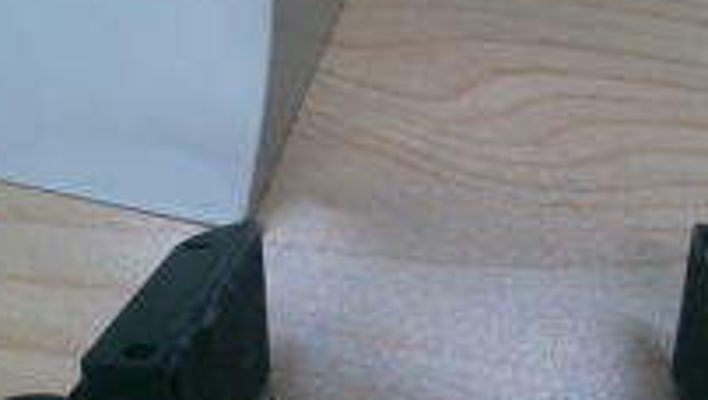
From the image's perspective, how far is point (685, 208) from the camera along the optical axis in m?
0.12

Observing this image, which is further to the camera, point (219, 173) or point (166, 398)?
point (219, 173)

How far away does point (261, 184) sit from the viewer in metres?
0.12

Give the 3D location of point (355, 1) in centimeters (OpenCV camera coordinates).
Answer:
(0.1, -3.7, 14.7)

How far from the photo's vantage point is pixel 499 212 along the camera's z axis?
12.0 centimetres

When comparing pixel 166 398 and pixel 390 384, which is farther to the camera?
pixel 390 384

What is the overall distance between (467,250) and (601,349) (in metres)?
0.03

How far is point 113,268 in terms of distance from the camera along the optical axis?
11.8 cm

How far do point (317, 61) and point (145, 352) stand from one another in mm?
80

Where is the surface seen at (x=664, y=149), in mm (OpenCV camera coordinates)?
(52, -9, 125)

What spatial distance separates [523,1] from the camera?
0.14 m

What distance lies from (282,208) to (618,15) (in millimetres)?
73

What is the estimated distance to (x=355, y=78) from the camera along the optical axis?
0.447 feet

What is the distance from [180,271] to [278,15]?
4.6cm

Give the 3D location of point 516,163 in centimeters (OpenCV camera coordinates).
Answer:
(2.7, -0.6, 12.5)

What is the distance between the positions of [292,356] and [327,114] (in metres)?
0.04

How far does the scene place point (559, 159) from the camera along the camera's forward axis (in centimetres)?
12.5

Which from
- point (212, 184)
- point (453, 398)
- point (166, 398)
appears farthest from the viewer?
point (212, 184)

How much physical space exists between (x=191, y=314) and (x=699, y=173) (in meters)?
0.09

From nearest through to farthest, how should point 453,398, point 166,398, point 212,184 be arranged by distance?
1. point 166,398
2. point 453,398
3. point 212,184

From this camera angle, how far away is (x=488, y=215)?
4.70 inches

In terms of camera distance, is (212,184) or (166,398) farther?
(212,184)

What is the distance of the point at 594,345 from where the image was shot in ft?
0.35
